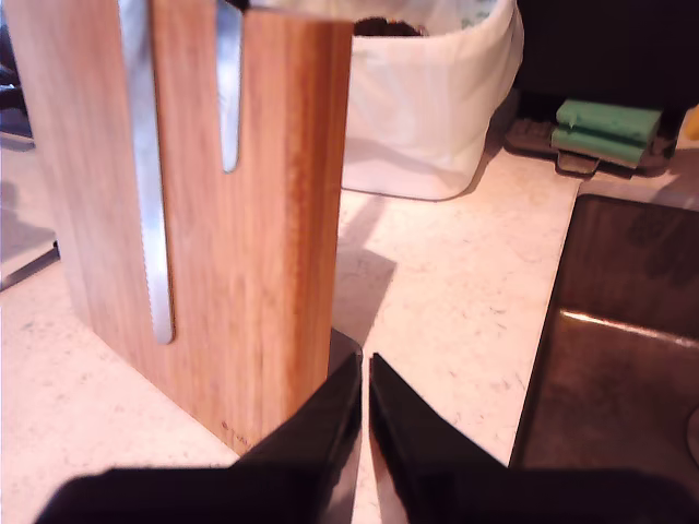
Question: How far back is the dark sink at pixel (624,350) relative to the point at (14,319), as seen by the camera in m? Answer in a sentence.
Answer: It's 0.150 meters farther away.

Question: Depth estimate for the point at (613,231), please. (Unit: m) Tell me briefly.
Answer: Somewhere near 0.561 meters.

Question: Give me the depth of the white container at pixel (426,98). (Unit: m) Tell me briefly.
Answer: 0.414 meters from the camera.

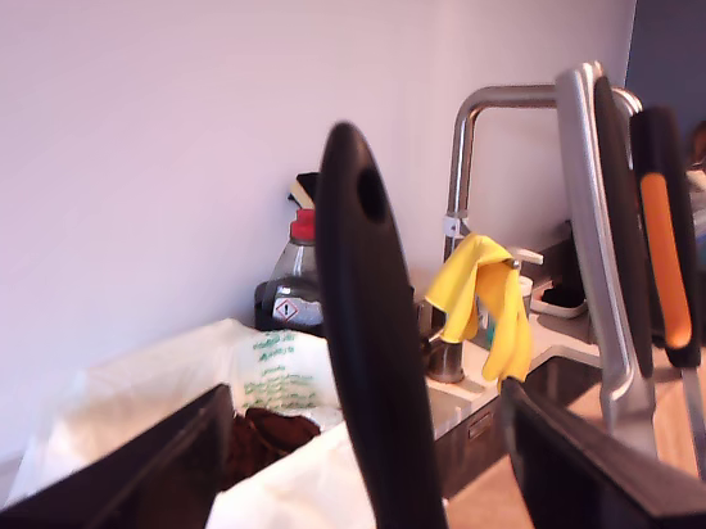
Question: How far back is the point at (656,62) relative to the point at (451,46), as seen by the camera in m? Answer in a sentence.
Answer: It's 0.445 meters farther away.

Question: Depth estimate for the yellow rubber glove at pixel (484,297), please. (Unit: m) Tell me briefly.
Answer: Somewhere near 0.621 meters.

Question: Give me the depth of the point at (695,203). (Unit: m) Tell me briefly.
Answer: 0.896 meters from the camera.

